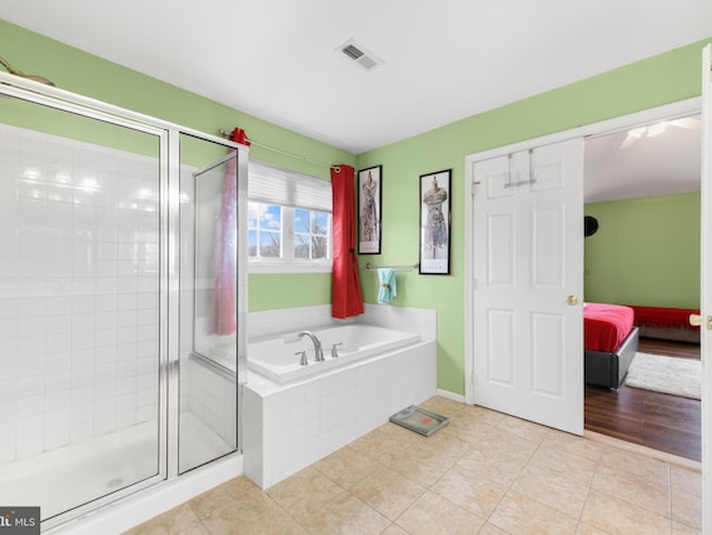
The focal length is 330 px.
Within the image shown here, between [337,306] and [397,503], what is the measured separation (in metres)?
1.95

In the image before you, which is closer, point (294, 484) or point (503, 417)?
point (294, 484)

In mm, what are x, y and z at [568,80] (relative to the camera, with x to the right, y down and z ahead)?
(1463, -1281, 2271)

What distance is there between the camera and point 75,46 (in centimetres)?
191

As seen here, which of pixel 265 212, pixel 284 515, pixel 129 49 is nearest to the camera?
pixel 284 515

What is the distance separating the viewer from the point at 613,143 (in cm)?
387

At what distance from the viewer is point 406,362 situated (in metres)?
2.68

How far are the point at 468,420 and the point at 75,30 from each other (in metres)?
3.50

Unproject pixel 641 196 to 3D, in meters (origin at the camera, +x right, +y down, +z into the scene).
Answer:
(4.79, -1.19, 5.54)

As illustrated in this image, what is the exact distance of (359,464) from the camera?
1.97m

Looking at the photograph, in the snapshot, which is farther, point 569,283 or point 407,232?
point 407,232

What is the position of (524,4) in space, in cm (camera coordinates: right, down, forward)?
(82, -127, 160)

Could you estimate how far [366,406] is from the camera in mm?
2330

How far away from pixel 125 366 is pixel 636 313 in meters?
6.70

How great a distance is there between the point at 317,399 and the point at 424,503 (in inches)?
31.0

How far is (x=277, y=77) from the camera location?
87.4 inches

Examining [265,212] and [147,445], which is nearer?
[147,445]

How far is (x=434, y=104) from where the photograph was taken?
2.60m

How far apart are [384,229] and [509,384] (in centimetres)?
180

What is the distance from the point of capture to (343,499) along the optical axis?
1671mm

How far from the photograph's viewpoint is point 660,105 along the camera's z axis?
6.48ft

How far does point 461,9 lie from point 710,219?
1425 mm

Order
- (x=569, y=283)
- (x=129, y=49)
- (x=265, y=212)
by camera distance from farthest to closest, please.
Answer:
(x=265, y=212) > (x=569, y=283) > (x=129, y=49)
